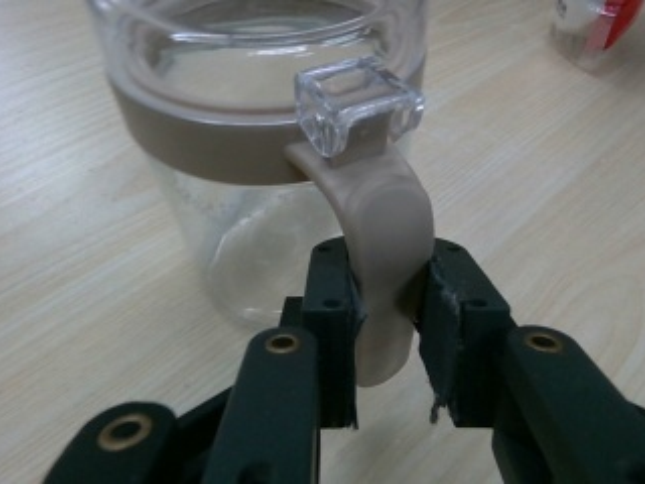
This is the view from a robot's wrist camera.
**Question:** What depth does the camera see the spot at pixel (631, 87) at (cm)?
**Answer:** About 25.3cm.

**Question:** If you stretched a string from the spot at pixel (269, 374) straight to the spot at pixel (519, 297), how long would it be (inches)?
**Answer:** About 5.2in.

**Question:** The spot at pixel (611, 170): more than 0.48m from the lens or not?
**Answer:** No.

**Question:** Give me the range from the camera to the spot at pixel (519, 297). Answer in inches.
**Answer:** About 6.5in.

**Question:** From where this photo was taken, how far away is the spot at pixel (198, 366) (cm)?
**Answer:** About 15.4cm.

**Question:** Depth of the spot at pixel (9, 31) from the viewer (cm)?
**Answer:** About 29.4cm.

